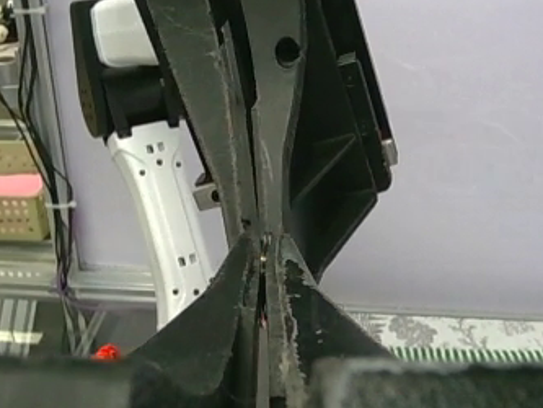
1. does the spot at pixel (393, 261) sit further than 50 cm away from the lens
yep
2. So how far away from us is the spot at pixel (366, 327) in this picture? Report lengths in centimeters.
81.7 cm
3. Which of these is closer to the viewer: the spot at pixel (291, 147) or the spot at pixel (247, 248)?
the spot at pixel (247, 248)
4. The spot at pixel (428, 198) is how far from the camera? Report lengths in centimeters.
83.6 cm
5. How far is the spot at pixel (393, 261) away from the spot at pixel (69, 239)? Report lengths in centimeters.
44.8 cm
6. Which is further off, the spot at pixel (69, 239) or the spot at pixel (188, 335)?
the spot at pixel (69, 239)
